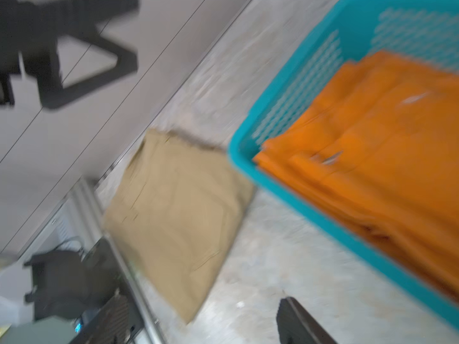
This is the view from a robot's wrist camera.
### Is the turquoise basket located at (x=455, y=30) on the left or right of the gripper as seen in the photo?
It's right for the turquoise basket located at (x=455, y=30).

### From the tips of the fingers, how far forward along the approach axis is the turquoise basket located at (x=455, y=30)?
20.3 cm along the approach axis.

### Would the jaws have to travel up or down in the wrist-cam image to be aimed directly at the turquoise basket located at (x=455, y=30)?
Head up to aim at the turquoise basket located at (x=455, y=30).

